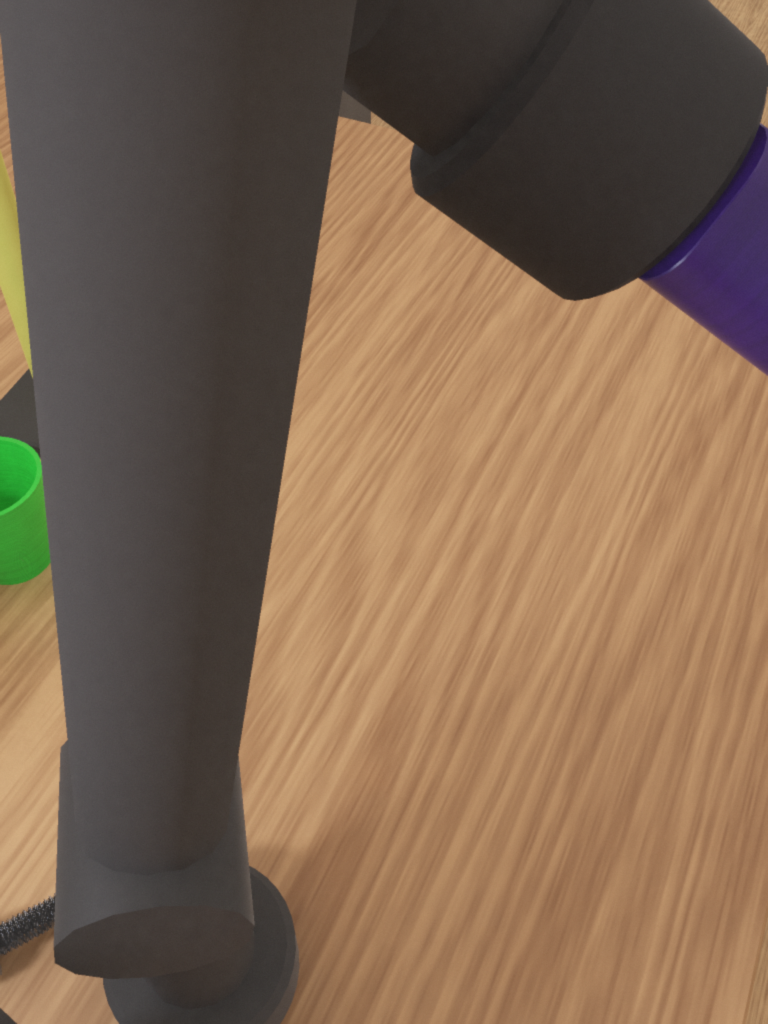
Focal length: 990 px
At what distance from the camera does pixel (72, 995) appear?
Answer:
around 48.7 centimetres
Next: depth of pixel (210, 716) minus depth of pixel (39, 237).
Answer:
around 10.7 centimetres
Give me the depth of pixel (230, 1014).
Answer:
around 45.0 centimetres
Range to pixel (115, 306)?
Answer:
around 16.5 centimetres
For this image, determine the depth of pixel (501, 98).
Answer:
around 20.2 centimetres
